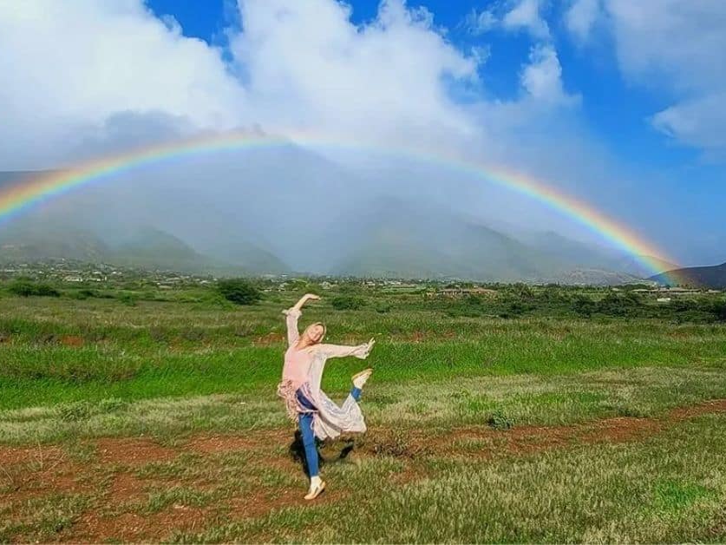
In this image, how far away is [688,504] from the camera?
25.1 ft

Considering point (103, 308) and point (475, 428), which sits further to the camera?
point (103, 308)

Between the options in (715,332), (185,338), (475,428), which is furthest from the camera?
(715,332)

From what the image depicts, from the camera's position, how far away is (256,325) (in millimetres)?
28726

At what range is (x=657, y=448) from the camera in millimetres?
10814

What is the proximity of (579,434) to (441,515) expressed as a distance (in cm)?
618

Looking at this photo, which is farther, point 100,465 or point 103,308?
point 103,308

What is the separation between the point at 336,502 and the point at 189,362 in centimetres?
1350

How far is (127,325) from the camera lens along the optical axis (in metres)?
26.0

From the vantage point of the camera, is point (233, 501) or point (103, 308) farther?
point (103, 308)

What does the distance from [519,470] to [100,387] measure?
13.3 meters

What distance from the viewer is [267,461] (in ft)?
30.7

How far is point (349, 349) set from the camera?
7.82 meters

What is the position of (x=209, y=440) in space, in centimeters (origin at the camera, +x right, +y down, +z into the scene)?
(-279, 304, 1070)

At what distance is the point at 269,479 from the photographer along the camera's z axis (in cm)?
838

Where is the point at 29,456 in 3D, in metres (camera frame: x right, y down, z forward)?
(-5.15, 2.85, 8.85)

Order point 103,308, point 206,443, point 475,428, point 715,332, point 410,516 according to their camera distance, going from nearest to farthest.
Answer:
point 410,516
point 206,443
point 475,428
point 715,332
point 103,308

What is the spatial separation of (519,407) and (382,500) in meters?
7.73

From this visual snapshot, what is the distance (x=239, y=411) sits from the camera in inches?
529

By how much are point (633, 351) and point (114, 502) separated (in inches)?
1079

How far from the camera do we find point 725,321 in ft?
210

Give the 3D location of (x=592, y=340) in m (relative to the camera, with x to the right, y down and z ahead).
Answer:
(11.10, 3.33, 30.60)

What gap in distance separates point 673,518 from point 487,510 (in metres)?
2.05
